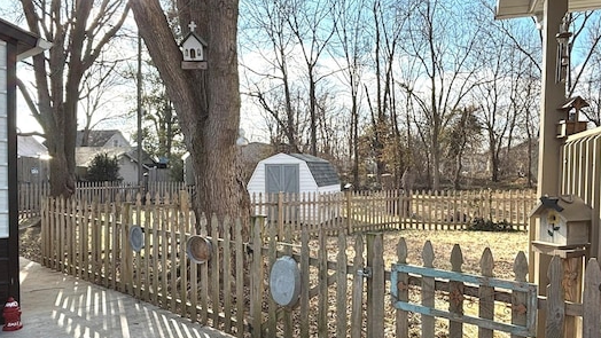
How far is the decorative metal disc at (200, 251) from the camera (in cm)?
449.2
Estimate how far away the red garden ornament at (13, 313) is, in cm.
442.0
